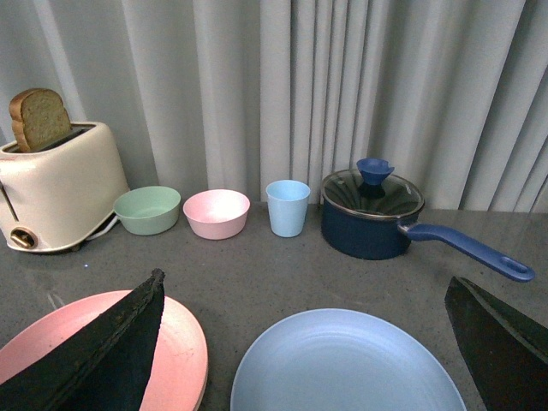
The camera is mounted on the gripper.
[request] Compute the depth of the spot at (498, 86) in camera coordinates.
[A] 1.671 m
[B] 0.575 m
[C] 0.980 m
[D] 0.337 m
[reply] B
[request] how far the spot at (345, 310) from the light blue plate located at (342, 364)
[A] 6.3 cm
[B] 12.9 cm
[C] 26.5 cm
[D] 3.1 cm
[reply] A
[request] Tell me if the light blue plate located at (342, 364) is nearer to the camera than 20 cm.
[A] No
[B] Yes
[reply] A
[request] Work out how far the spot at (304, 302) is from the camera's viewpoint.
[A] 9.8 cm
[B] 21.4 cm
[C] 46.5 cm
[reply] C
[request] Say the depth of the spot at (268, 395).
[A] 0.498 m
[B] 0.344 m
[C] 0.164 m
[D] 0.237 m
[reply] B
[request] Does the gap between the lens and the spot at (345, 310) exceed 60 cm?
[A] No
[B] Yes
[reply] A
